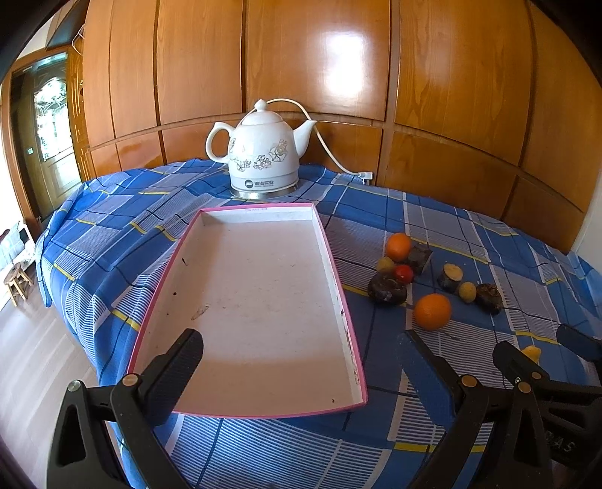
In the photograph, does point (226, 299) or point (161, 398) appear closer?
point (161, 398)

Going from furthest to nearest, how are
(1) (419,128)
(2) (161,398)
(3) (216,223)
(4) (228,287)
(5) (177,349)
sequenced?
(1) (419,128)
(3) (216,223)
(4) (228,287)
(5) (177,349)
(2) (161,398)

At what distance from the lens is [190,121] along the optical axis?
58.2 cm

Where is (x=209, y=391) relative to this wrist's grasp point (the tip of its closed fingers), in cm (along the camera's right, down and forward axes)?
(-7.3, 7.0, 2.6)

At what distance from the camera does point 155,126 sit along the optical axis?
0.620m

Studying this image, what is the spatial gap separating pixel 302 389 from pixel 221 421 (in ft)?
0.245

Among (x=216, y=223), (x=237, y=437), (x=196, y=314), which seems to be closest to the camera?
(x=237, y=437)

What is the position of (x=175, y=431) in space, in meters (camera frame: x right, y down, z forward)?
(-0.110, 0.150, 0.141)

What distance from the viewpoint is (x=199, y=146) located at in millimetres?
636

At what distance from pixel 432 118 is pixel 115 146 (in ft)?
4.065

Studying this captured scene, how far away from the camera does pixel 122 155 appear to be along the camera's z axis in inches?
29.45

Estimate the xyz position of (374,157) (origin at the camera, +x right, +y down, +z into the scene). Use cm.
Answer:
(18.5, -25.7, 50.3)

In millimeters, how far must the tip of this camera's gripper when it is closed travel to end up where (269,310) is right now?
101

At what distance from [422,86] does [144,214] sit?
0.650 m

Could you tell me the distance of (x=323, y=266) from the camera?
0.276 m

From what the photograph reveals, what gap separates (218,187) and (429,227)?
0.451 meters

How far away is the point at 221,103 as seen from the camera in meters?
0.523

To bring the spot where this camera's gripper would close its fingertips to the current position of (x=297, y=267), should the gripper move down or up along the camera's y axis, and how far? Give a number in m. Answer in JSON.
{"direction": "up", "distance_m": 0.028}

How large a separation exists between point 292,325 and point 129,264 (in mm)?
240

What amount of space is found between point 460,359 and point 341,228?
25.2cm

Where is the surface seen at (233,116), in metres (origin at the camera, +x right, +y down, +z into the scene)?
(-0.187, -0.417, 0.545)

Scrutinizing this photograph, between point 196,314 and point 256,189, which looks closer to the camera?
point 196,314

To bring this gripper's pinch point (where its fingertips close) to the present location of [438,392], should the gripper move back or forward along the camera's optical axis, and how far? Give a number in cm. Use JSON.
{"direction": "back", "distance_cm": 6.9}

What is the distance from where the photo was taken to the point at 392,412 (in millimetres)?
147

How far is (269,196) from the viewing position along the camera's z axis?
43.8 cm

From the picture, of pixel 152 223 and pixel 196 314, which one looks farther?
pixel 152 223

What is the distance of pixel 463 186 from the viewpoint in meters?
0.452
